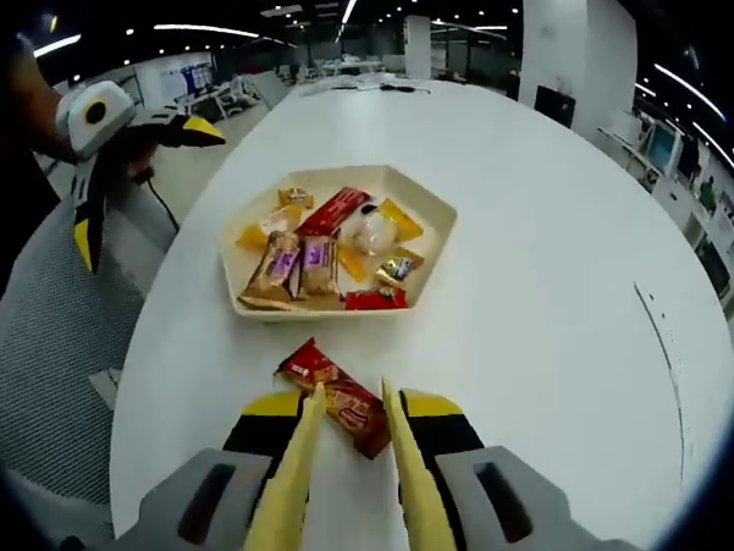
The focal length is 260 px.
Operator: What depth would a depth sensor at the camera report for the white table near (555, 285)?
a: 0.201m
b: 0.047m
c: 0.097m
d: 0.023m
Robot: a
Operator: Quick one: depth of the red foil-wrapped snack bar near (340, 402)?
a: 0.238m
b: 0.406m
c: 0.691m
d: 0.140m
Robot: d
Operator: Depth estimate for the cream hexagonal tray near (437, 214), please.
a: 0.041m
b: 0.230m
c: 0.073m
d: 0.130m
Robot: b
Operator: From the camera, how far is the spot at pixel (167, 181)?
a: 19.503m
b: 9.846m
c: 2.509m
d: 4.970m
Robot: c
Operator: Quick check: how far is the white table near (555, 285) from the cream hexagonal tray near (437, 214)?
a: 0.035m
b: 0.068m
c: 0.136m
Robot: c
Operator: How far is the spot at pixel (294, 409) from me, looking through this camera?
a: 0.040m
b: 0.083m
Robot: b
